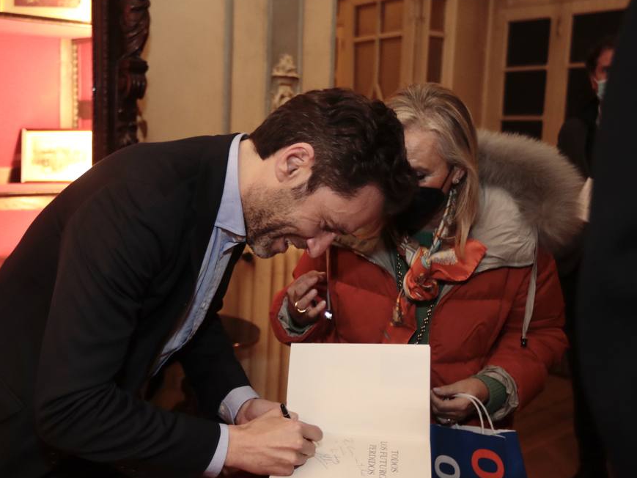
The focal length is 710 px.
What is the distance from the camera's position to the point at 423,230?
1.65 meters

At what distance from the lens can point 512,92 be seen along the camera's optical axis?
5.68 meters

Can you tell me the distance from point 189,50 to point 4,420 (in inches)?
84.3

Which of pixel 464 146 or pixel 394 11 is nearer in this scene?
pixel 464 146

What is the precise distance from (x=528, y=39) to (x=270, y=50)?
119 inches

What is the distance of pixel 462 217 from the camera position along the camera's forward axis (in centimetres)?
160

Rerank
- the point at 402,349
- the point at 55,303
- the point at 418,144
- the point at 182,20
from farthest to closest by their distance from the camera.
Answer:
the point at 182,20, the point at 418,144, the point at 402,349, the point at 55,303

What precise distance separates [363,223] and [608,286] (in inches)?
34.2

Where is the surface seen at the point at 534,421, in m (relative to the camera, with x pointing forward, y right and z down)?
(4.20, 1.27, 1.08)

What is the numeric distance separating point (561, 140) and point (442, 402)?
1846 millimetres

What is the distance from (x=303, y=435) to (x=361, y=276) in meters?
0.59

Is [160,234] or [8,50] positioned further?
[8,50]

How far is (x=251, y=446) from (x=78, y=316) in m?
0.34

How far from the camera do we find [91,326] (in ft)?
3.31

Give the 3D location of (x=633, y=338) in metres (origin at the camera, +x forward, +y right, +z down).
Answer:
(0.43, 0.19, 0.06)

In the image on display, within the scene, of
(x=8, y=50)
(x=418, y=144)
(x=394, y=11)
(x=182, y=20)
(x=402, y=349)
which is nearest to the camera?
(x=402, y=349)

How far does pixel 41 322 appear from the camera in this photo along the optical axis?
1217 millimetres

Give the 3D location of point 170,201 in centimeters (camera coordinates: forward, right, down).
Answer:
(111, -23, -6)

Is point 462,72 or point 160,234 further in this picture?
point 462,72

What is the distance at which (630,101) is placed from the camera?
1.47ft

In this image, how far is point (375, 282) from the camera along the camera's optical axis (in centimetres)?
166

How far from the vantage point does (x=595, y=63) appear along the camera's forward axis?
290 cm

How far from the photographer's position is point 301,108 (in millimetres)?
1245
